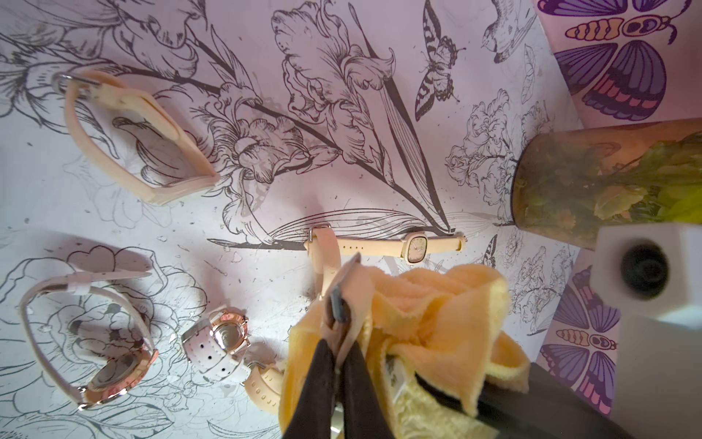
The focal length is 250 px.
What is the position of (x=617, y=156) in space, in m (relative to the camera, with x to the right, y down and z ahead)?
(0.326, -0.064, 0.287)

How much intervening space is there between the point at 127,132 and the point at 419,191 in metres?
0.243

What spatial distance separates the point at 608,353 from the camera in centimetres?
50.4

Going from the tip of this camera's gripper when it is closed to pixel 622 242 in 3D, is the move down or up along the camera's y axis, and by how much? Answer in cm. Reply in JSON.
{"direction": "up", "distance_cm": 4.0}

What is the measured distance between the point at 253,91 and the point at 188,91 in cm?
3.9

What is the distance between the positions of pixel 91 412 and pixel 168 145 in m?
0.169

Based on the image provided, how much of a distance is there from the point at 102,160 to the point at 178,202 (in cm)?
4.8

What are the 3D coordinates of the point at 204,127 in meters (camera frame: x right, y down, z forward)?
(-0.087, -0.053, 0.159)

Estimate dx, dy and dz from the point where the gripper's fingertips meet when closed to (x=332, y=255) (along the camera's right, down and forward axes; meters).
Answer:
(-0.005, -0.023, 0.087)

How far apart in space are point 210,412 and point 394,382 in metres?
0.191

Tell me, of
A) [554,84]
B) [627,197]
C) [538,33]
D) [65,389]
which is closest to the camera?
[65,389]

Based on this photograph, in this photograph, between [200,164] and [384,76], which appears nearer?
[200,164]

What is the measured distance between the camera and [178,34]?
14.4cm

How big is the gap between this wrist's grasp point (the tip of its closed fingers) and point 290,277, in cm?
12.1

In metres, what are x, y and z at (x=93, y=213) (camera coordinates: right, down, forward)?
(-0.140, -0.001, 0.140)

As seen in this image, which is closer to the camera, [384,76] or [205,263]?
[205,263]

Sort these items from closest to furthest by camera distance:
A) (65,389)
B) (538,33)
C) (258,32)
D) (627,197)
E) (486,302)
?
1. (486,302)
2. (65,389)
3. (258,32)
4. (627,197)
5. (538,33)

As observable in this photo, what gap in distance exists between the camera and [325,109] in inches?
7.74

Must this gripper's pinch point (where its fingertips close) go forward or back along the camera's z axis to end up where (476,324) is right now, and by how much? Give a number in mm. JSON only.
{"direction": "back", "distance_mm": 17}

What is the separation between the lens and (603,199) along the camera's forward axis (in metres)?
0.288

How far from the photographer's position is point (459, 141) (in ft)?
0.928

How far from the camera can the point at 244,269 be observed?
0.619 feet

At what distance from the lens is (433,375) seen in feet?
0.250

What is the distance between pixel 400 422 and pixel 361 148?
18.2 cm

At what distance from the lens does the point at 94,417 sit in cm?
15.9

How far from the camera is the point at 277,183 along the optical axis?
18.9 centimetres

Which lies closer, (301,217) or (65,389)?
(65,389)
